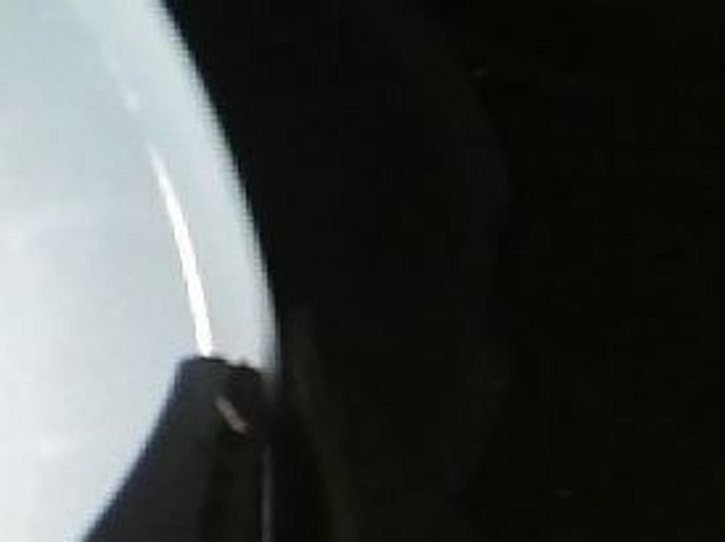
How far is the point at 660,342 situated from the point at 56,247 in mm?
103

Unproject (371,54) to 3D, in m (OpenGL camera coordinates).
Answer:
(0.002, 0.035, -0.208)

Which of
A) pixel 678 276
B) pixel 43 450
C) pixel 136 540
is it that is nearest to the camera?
pixel 136 540

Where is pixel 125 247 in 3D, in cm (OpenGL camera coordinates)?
(-2.4, 0.2, -13.3)

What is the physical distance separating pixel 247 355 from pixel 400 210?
87 millimetres

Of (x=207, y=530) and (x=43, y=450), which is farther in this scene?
(x=43, y=450)

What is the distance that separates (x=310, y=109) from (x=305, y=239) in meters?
0.021

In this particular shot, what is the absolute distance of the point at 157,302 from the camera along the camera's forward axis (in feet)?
0.434

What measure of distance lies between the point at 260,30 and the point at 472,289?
5.4 centimetres

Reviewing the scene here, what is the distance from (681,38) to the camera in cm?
20.0

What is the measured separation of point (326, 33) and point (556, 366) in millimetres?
63

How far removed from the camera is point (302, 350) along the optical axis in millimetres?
117

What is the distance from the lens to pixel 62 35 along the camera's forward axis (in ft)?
0.428

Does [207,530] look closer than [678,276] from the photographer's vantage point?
Yes

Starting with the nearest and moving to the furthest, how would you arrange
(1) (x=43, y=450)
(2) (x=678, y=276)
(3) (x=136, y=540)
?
(3) (x=136, y=540)
(1) (x=43, y=450)
(2) (x=678, y=276)

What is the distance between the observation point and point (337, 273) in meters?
0.212

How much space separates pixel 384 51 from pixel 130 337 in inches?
3.52

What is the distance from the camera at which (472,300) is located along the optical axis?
8.22 inches

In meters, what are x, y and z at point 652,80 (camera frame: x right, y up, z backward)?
(0.044, 0.029, -0.201)

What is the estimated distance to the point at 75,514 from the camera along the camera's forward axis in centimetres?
13.7

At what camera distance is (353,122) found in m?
0.210

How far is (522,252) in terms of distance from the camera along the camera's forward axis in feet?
0.680
